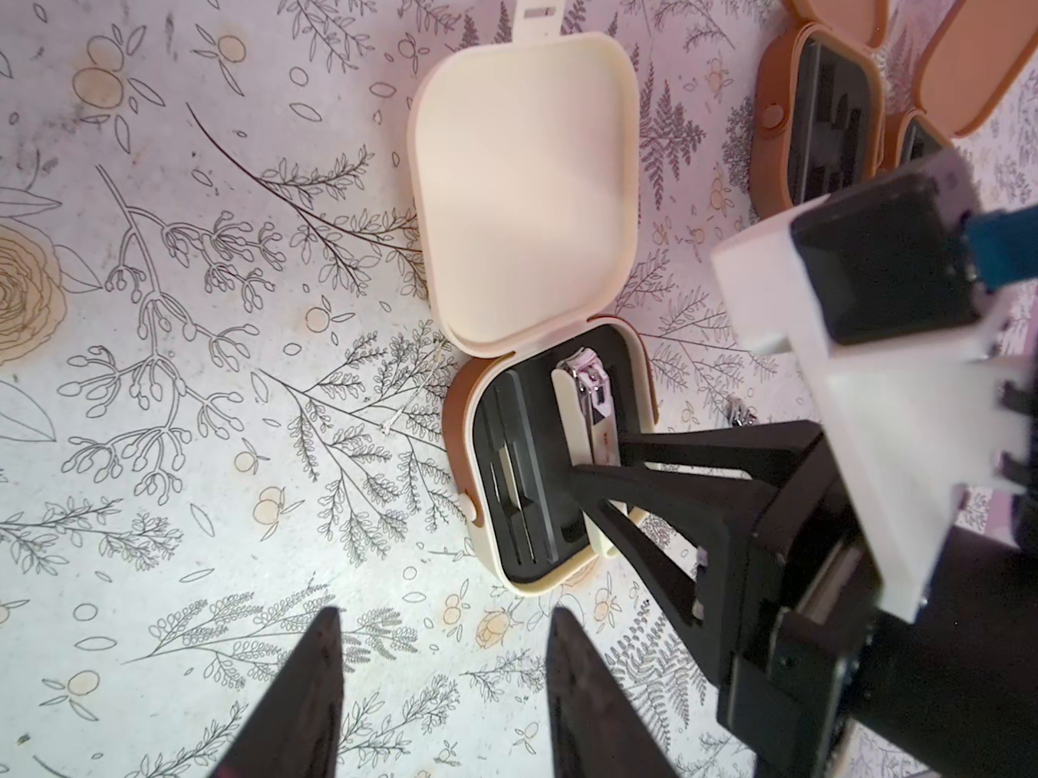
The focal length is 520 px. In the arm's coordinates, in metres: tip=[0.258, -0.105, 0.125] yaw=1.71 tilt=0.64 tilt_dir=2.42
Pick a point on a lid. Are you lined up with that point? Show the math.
Lid: at (522, 127)
Where the gripper would land if lowered straight down: (306, 457)
Error right in the image: about 0.080 m
Error up in the image: about 0.117 m
Image right, in the arm's axes = (cos(yaw), sin(yaw)) = (cos(1.71), sin(1.71)) = (-0.139, 0.990)
Image up, in the arm's axes = (-sin(yaw), cos(yaw)) = (-0.990, -0.139)
Move = error right * image right + error up * image up = 0.080 * (-0.139, 0.990) + 0.117 * (-0.990, -0.139) = (-0.127, 0.063) m
Target = tip + move = (0.258, -0.105) + (-0.127, 0.063) = (0.131, -0.042) m
Distance to move = sqrt((-0.127)^2 + 0.063^2) = 0.142 m
Lined up (within 0.02 m)? 0.142 >= 0.02, so no
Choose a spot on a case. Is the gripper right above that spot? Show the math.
Case: at (818, 85)
Where the gripper would land if lowered straight down: (306, 457)
Error right in the image: about 0.293 m
Error up in the image: about 0.169 m
Image right, in the arm's axes = (cos(yaw), sin(yaw)) = (cos(1.71), sin(1.71)) = (-0.139, 0.990)
Image up, in the arm's axes = (-sin(yaw), cos(yaw)) = (-0.990, -0.139)
Move = error right * image right + error up * image up = 0.293 * (-0.139, 0.990) + 0.169 * (-0.990, -0.139) = (-0.208, 0.267) m
Target = tip + move = (0.258, -0.105) + (-0.208, 0.267) = (0.050, 0.162) m
Distance to move = sqrt((-0.208)^2 + 0.267^2) = 0.338 m
Lined up (within 0.02 m)? 0.338 >= 0.02, so no
